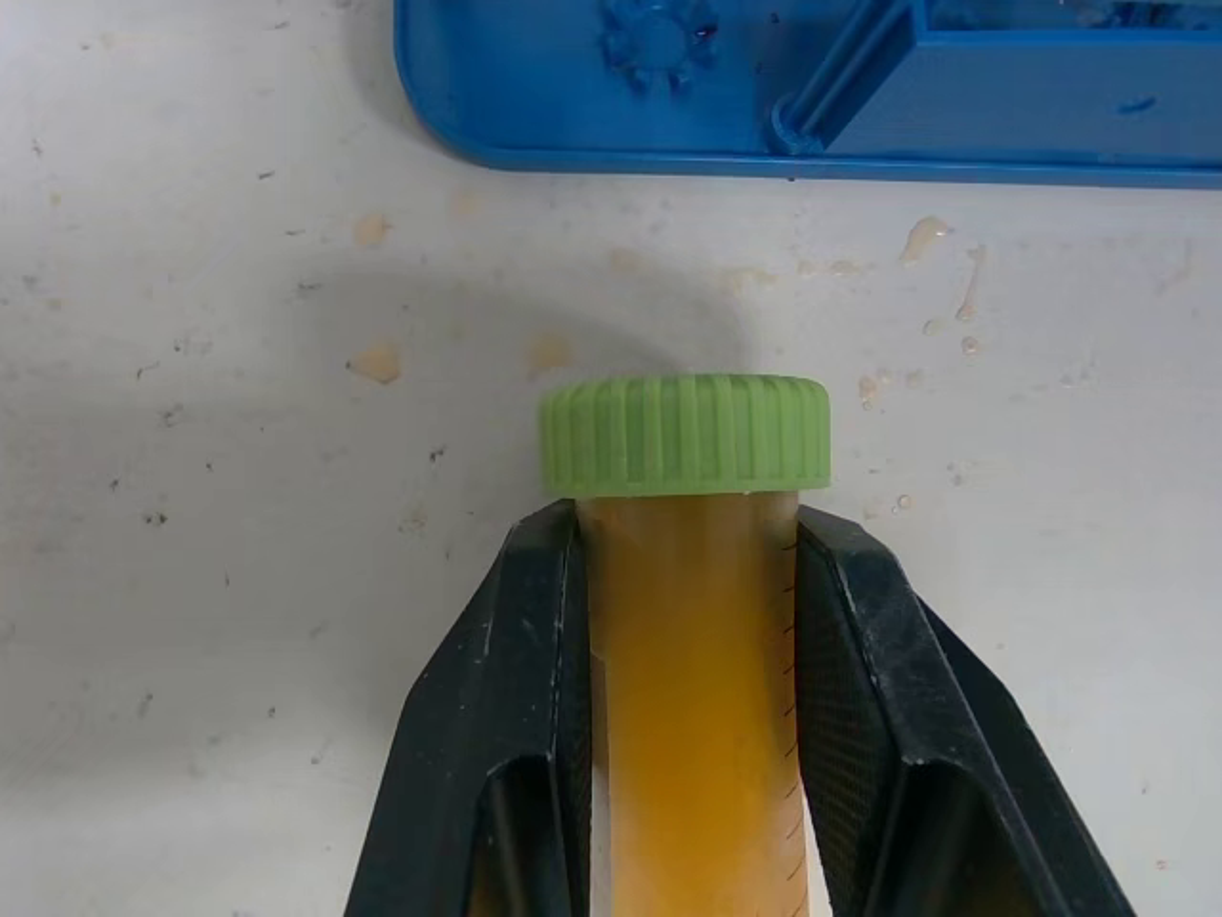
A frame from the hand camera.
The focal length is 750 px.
Query: How wide is the green cap where the fingers would close on it?
Result: About 13 mm.
Query: longest dimension the green cap
Result: About 33 mm.
Query: How far from the camera would you say the green cap is?
Result: About 81 mm.
